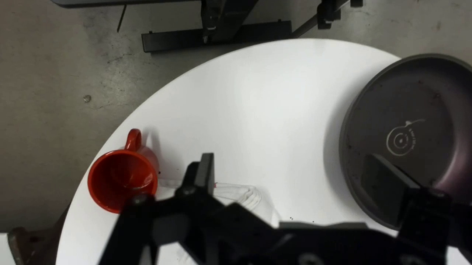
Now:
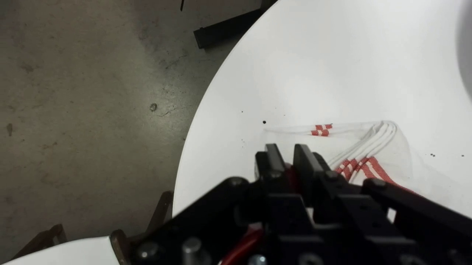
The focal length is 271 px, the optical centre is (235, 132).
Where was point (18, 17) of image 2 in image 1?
out of view
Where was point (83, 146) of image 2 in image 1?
[1, 124]
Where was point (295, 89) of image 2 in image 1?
[191, 149]
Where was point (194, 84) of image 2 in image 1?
[134, 84]
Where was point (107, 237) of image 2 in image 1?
[4, 235]
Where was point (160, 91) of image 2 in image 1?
[97, 84]
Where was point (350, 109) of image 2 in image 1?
[234, 173]
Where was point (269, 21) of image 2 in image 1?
[178, 88]
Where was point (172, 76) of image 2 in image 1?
[113, 72]
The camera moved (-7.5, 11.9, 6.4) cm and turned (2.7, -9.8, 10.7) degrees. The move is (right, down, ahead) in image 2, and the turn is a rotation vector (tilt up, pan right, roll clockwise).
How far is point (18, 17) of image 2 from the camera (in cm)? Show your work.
Same point in image 1: out of view, so can't triangulate
Depth by eye: about 108.9 cm
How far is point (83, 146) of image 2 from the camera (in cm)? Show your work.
Same point in image 1: (1, 124)
Lens distortion: small
Corrected for the turn = (1, 124) rotated by (-2.7, 9.8, -10.7) degrees = (75, 172)
Parallax in y = 172 - 146 = 26 px
Pixels from centre = 172 - 132 = 40 px
Depth = (focal length * move down - pixels from centre * move ahead) / parallax = (271 * 11.9 - 40 * 6.4) / 26 = (3224.9 - 256) / 26 = 2968.9 / 26 = 114.2 cm
